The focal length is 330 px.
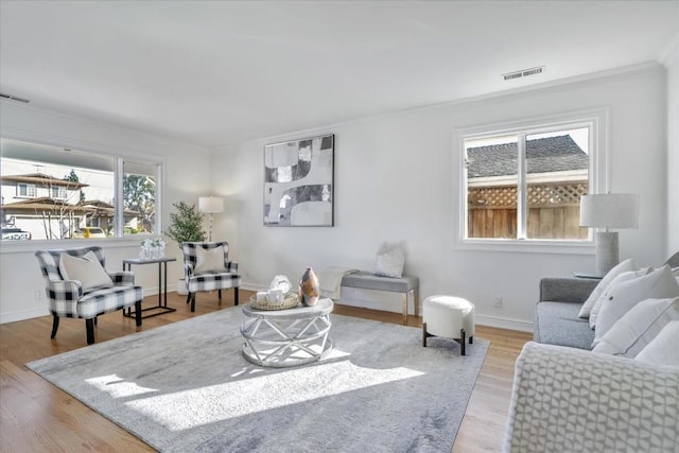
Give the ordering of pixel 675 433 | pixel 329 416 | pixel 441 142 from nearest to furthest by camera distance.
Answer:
pixel 675 433 → pixel 329 416 → pixel 441 142

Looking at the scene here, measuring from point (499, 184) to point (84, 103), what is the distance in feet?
15.6

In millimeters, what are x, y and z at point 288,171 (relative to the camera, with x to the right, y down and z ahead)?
(-775, -831, 4949)

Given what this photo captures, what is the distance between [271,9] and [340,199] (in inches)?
105

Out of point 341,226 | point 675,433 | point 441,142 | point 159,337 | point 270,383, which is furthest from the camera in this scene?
point 341,226

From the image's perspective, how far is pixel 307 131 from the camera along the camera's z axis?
4.79 m

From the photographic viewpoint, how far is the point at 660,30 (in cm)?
235

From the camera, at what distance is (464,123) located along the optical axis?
3.72 m

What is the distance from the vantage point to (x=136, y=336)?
3150mm

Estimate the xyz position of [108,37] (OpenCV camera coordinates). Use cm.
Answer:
(-170, -139, 242)

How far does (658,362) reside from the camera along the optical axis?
3.03 feet

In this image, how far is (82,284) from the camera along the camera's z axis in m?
3.15

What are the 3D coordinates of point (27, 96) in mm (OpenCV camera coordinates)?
(-3331, -1391, 3504)

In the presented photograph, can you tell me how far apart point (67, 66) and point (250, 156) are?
2760 millimetres

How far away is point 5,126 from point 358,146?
4036 mm

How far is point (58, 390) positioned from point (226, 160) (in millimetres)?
4235

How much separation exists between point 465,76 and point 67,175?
492 centimetres

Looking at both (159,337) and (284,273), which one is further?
(284,273)

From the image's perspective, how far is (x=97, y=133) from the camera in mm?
4434

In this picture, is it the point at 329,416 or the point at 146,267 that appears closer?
the point at 329,416

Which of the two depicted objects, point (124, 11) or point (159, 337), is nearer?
point (124, 11)

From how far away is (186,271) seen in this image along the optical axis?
4.27 metres

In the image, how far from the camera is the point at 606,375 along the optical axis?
2.60 feet
